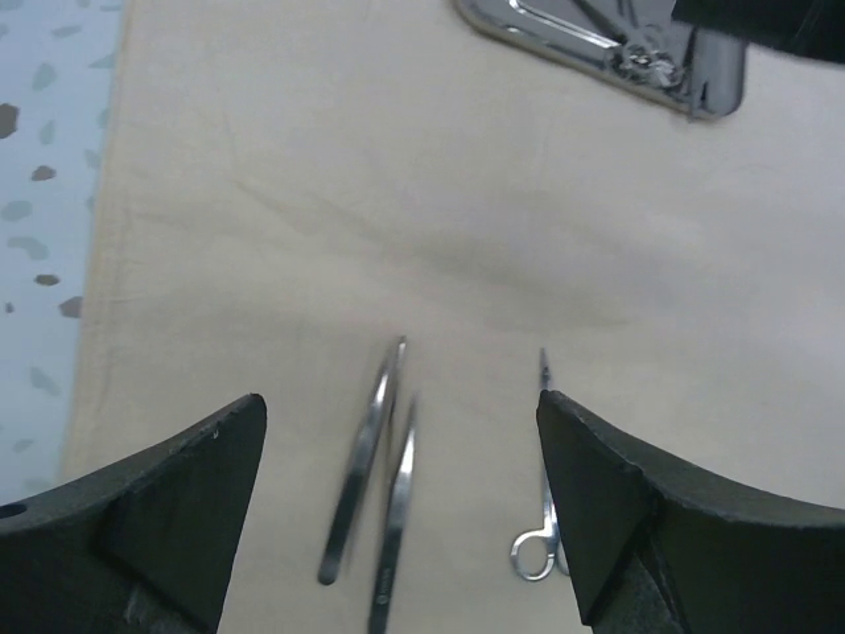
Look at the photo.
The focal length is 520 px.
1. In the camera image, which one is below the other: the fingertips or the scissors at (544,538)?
The scissors at (544,538) appears below the fingertips in the camera image.
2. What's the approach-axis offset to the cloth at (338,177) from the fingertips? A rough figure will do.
Around 188 millimeters forward.
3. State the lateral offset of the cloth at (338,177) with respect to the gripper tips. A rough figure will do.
46 millimeters left, more or less.
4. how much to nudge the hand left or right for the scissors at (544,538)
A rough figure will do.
Best guess: 75 millimeters right.
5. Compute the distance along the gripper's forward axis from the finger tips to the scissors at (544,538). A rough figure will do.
25 millimeters from the fingertips.
